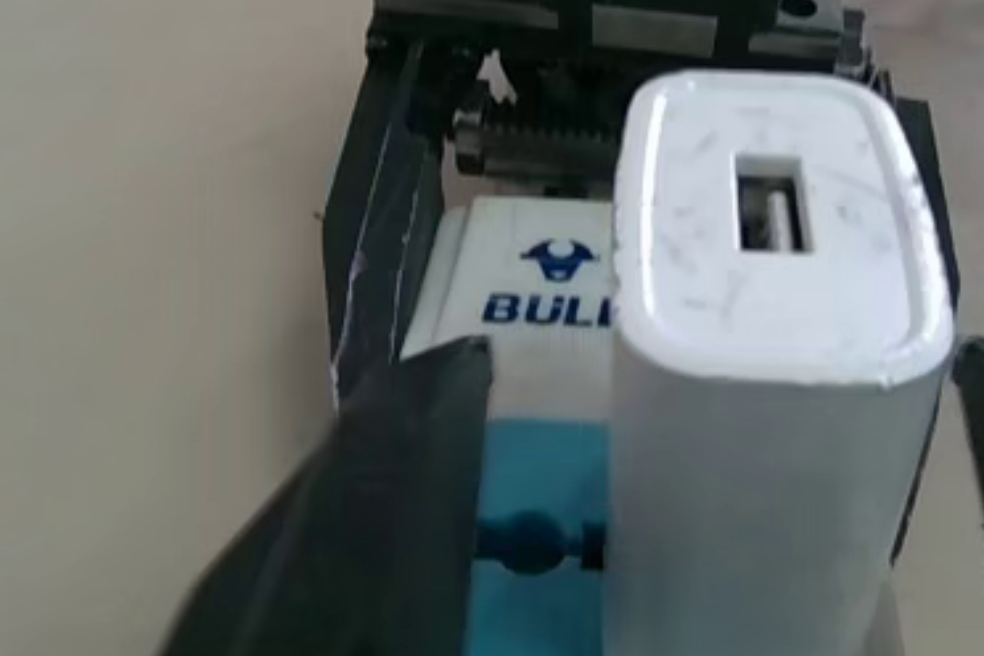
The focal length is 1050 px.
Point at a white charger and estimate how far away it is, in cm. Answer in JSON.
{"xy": [773, 424], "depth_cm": 7.9}
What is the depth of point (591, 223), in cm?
15.8
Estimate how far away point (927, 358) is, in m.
0.079
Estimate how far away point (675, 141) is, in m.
0.096
